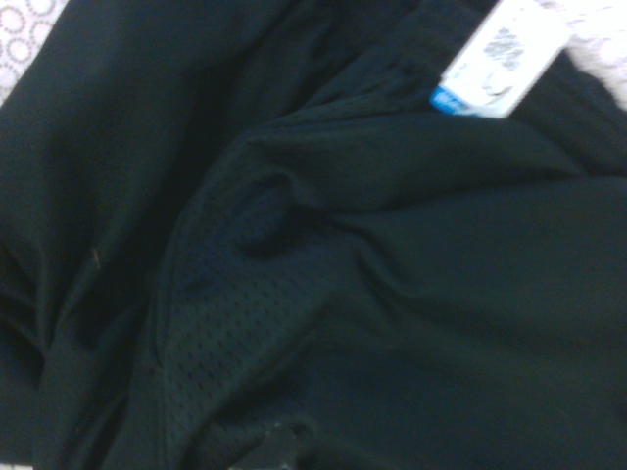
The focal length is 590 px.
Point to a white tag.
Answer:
(505, 54)

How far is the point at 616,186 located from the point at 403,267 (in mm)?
108

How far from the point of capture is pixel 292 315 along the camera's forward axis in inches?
10.20

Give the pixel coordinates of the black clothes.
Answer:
(295, 275)

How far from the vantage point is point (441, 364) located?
0.277 m

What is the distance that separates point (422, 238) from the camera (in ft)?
0.916

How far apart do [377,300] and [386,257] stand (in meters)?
0.021

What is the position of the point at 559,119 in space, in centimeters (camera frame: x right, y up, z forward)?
(12.2, 5.8, 29.7)

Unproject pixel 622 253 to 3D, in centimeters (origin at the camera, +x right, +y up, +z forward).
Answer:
(14.3, -0.8, 27.7)

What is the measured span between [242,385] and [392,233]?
97mm

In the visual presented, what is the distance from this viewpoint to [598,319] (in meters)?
0.274

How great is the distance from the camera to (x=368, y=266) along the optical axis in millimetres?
275

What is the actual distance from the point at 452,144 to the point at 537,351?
0.104m

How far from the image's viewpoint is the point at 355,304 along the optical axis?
271 mm

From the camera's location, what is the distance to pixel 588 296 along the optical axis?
272mm

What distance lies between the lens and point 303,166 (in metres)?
0.284
